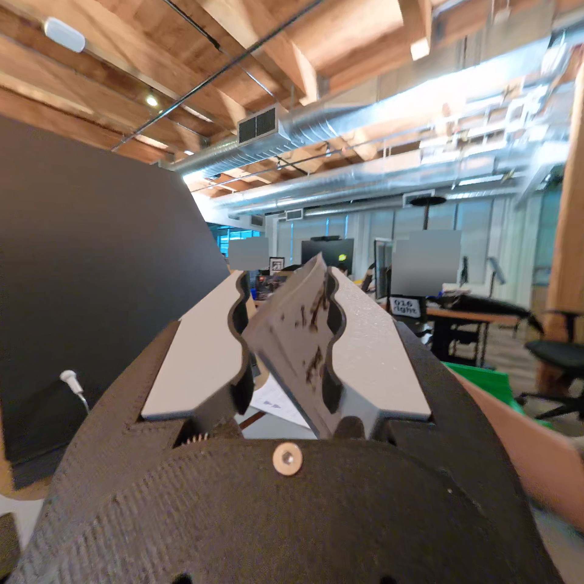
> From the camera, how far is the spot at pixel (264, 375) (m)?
Its depth is about 0.442 meters.
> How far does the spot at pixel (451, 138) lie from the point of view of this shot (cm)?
It's about 373.4 centimeters away.
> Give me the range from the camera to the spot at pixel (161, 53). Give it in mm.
Maybe 2731 millimeters.
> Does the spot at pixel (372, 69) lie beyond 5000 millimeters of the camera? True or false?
False.
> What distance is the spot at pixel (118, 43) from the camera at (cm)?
Around 241.3 centimeters.
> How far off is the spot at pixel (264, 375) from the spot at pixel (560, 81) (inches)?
It comes to 172.1 inches.
